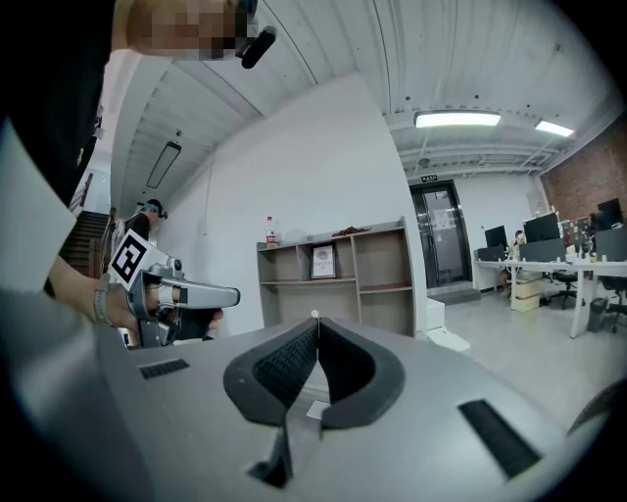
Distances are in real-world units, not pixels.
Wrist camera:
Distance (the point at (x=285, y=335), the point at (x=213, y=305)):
150 mm
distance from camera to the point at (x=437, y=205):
2839 mm
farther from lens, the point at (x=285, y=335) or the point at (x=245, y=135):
the point at (x=245, y=135)
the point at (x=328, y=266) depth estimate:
844 mm
